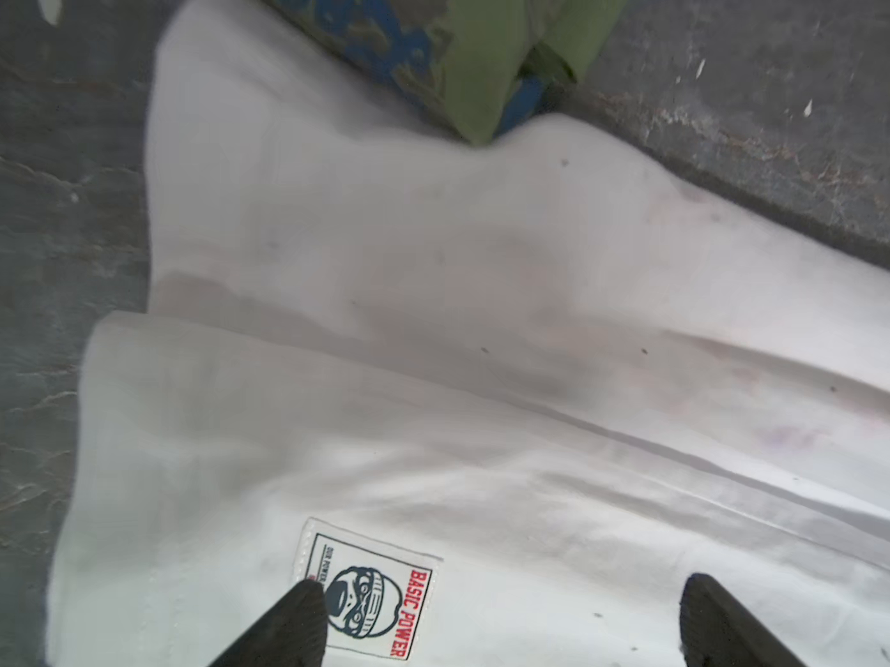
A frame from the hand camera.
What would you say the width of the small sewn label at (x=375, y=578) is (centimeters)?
about 4.1 centimeters

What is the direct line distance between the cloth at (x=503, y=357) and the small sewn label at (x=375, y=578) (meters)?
about 0.076 meters

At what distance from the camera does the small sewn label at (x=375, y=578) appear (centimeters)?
about 13.5 centimeters

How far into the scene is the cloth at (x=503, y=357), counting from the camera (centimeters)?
about 13.1 centimeters

